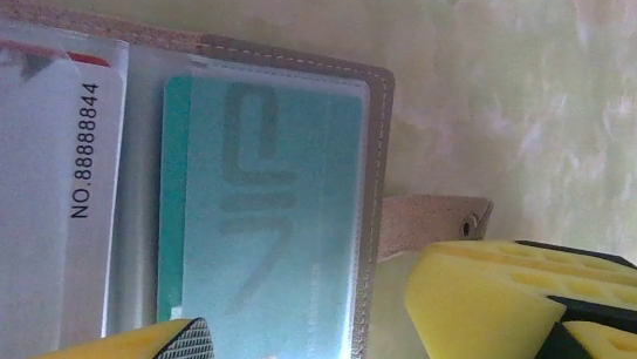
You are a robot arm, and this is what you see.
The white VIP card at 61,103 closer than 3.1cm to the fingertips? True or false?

false

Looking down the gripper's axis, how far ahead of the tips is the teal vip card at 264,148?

Around 0.03m forward.

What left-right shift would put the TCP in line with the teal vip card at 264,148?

Just about 0.03m to the left.

